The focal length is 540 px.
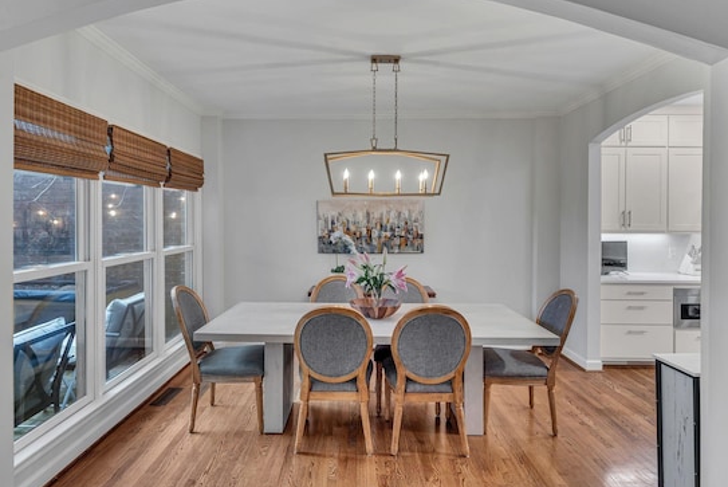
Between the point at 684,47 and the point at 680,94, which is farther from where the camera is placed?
the point at 680,94

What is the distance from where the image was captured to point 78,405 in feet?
10.5

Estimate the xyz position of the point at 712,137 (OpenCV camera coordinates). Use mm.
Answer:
(1118, -341, 1768)

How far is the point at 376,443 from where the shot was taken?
3.40 meters

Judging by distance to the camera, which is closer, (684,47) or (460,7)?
(684,47)

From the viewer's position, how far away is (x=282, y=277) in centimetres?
571

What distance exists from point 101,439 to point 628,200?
4852mm

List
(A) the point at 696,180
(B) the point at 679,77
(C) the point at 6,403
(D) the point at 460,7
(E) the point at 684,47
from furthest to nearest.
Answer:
1. (A) the point at 696,180
2. (B) the point at 679,77
3. (D) the point at 460,7
4. (C) the point at 6,403
5. (E) the point at 684,47

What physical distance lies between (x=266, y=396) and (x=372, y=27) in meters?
2.40

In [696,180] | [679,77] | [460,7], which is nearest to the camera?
[460,7]

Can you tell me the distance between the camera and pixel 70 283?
312 cm

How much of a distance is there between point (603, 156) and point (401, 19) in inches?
120

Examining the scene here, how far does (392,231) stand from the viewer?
5.69 m

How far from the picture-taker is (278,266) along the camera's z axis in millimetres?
5708

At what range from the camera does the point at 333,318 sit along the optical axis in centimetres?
310

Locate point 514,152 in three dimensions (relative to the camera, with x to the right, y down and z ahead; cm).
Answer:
(157, -96, 569)

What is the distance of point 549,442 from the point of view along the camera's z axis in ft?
11.4

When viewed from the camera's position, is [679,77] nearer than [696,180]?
Yes

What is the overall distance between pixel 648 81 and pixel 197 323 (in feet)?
11.8

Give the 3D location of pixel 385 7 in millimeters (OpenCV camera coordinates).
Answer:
(112, -1243, 2811)

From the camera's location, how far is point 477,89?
4.60 meters

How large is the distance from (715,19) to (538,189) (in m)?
4.09

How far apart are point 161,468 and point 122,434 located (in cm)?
64
